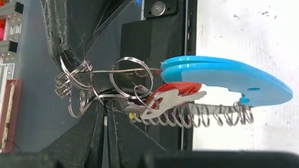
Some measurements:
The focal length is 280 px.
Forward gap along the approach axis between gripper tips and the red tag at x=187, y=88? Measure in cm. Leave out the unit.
0.8
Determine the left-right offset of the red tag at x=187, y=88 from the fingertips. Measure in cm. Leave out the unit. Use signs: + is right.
4.4
